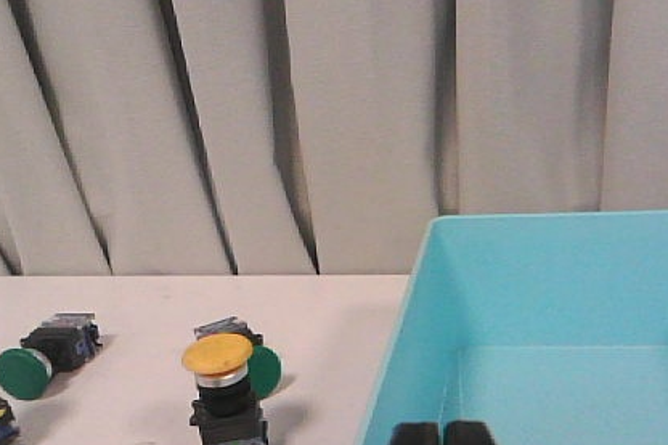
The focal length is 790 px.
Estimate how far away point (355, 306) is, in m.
0.662
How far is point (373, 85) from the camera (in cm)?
60.8
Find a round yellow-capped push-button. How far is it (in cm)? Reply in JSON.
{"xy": [212, 355], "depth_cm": 44.0}
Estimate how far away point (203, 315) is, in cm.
66.4
